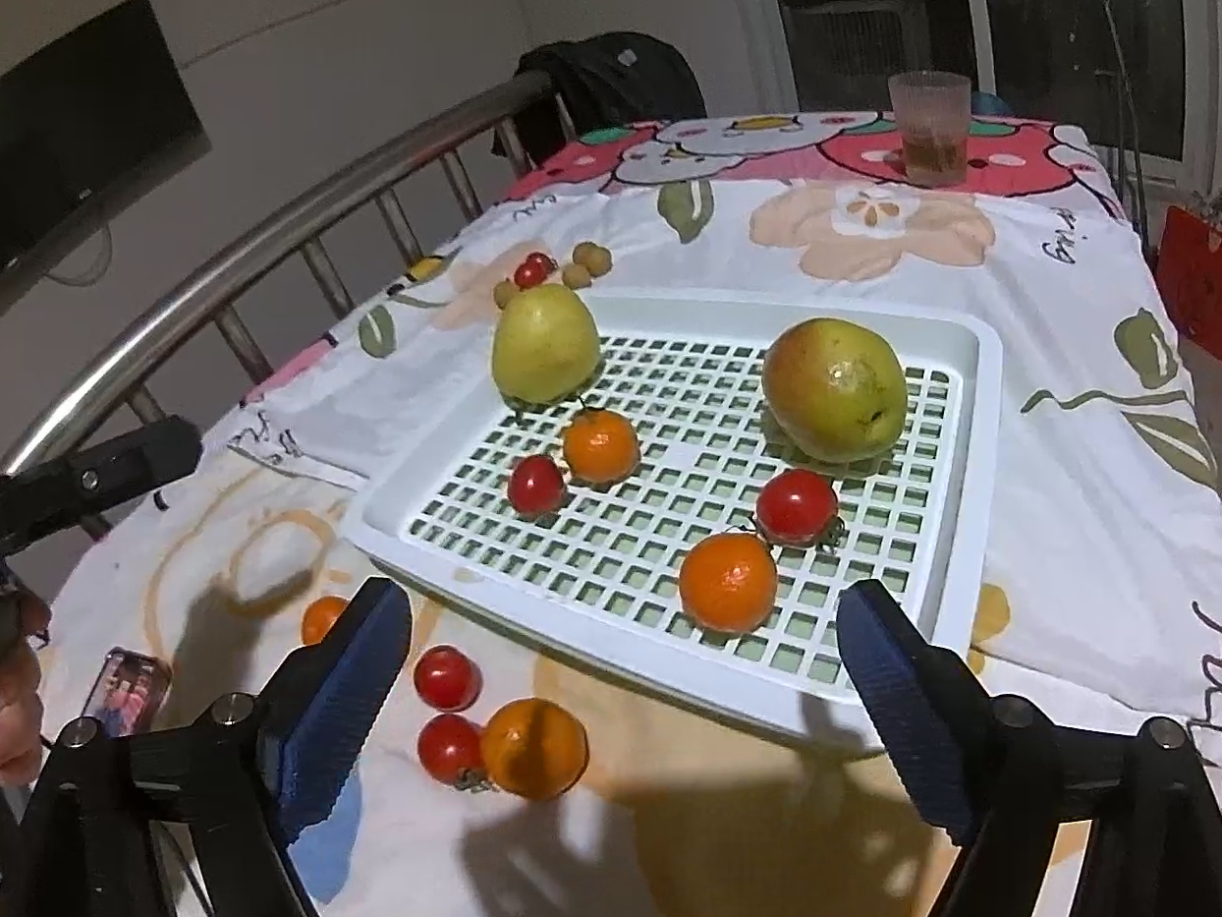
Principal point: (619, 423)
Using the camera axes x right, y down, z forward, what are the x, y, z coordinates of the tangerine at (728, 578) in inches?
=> (1.6, 2.3, 8.4)
